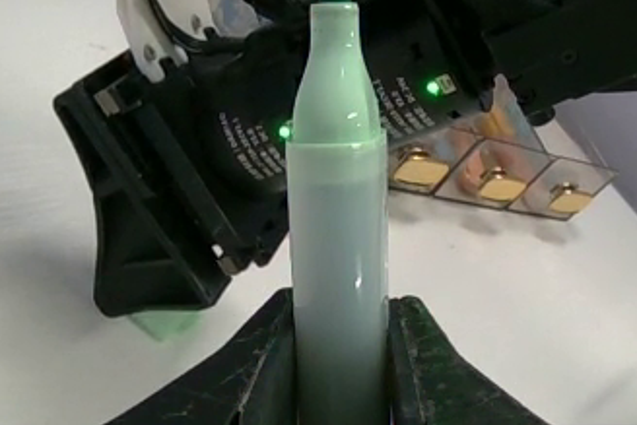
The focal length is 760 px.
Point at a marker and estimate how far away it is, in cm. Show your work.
Position in the image: (340, 214)
Edges: (292, 281), (387, 281)
Apparent size = 387 - 292 = 95 px
True size ≈ 1.5 cm
Distance from the camera = focal length × true size / apparent size = 760 × 1.5 / 95 = 12.0 cm
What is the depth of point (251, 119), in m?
0.27
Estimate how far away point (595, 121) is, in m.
0.81
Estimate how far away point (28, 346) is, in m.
0.32
